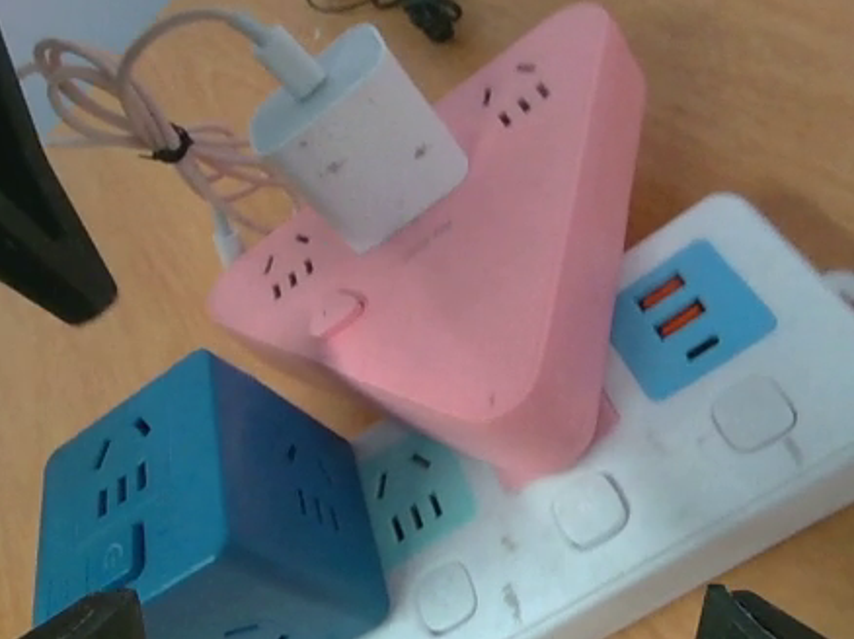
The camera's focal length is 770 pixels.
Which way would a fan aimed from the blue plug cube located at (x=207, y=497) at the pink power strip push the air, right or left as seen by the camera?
Right.

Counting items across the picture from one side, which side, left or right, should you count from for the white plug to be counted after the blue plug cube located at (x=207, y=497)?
Left.

